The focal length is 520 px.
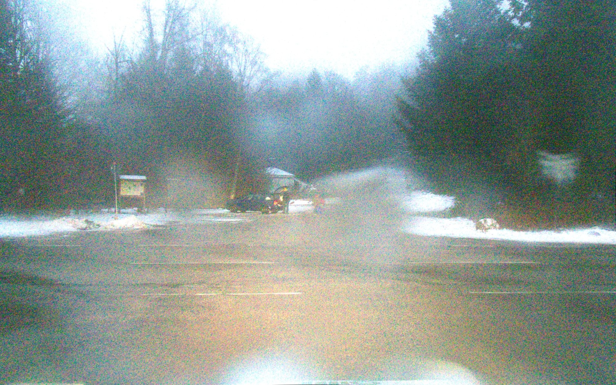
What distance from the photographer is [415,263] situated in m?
11.0

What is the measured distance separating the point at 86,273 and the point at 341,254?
5741mm

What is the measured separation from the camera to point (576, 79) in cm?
3131

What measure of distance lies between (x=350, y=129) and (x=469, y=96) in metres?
32.8

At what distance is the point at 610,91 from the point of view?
29202 mm

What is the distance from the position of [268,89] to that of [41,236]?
87.8 feet

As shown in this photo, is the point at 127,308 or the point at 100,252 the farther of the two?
the point at 100,252

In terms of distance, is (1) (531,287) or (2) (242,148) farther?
(2) (242,148)

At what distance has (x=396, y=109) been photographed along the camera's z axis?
1521 inches

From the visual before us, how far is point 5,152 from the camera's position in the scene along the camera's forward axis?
22.7 meters

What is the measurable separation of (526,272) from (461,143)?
29756 mm

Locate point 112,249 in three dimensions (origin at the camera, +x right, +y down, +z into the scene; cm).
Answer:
(-519, 147, 1340)

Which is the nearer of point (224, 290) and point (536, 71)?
point (224, 290)

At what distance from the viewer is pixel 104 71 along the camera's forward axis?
1262 inches

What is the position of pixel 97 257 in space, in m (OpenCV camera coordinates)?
(-4.77, 1.44, 11.44)

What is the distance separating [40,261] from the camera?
10.7m

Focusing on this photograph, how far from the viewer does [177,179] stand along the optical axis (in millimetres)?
35239

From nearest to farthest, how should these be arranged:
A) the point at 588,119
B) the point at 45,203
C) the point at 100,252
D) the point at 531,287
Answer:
1. the point at 531,287
2. the point at 100,252
3. the point at 45,203
4. the point at 588,119

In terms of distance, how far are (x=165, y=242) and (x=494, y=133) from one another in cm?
2572

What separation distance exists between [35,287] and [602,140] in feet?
98.5

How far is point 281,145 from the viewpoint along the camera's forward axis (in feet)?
136

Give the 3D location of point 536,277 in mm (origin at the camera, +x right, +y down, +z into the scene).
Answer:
(4118, 1536, 9540)

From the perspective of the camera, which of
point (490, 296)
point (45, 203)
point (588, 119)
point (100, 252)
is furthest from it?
point (588, 119)
